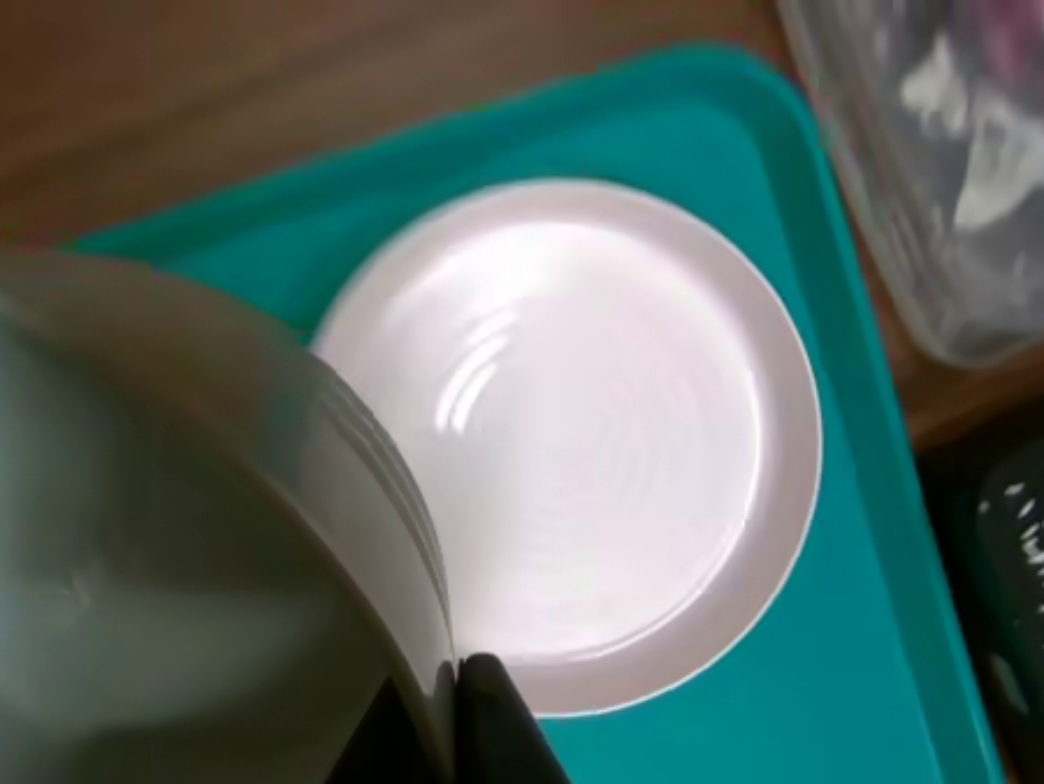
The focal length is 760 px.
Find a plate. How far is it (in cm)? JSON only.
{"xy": [557, 337], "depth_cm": 27.1}
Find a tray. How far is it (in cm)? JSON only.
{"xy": [822, 738], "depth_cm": 29.8}
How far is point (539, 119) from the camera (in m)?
0.26
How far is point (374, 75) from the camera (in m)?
0.27
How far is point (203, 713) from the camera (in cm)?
13.4
